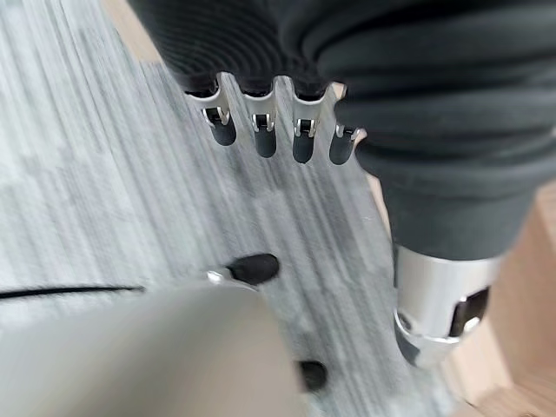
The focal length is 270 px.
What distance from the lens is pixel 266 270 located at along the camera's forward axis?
0.592 m

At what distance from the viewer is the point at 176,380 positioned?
0.121m

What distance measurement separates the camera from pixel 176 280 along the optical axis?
58.9cm

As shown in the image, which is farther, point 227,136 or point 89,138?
point 89,138

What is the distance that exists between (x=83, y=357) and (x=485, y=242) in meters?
0.154

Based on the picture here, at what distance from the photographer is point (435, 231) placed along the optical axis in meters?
0.059

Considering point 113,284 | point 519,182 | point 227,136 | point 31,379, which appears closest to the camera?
point 519,182

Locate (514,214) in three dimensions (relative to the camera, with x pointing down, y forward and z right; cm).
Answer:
(-0.2, 5.4, 4.5)

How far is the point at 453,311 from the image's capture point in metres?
0.068

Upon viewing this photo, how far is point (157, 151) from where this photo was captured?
0.597m

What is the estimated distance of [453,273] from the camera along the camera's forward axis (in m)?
0.062

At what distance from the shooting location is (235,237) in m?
0.607

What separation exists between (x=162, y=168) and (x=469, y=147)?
633 millimetres

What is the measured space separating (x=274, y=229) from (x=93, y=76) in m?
0.512

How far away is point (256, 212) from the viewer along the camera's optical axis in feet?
2.017

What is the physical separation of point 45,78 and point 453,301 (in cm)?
82.2

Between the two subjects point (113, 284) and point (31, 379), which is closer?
point (31, 379)

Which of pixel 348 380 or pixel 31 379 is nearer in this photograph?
pixel 31 379

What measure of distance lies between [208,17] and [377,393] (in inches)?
29.19

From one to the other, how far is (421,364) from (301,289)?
1.772 ft

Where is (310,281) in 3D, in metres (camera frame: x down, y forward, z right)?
(0.133, 0.620, 0.060)

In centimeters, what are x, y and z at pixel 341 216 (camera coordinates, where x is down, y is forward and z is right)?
(-1.7, 63.7, 13.5)

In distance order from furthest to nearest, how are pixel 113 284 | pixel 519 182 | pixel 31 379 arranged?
pixel 113 284 → pixel 31 379 → pixel 519 182
